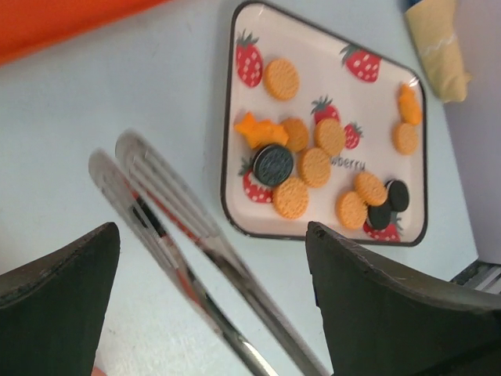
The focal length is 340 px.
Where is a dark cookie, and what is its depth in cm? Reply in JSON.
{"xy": [275, 160], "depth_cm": 35.3}
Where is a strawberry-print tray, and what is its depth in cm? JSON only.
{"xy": [353, 80], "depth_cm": 45.9}
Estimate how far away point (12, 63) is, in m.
0.269
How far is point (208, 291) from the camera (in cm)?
33.7
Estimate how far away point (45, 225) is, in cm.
27.1
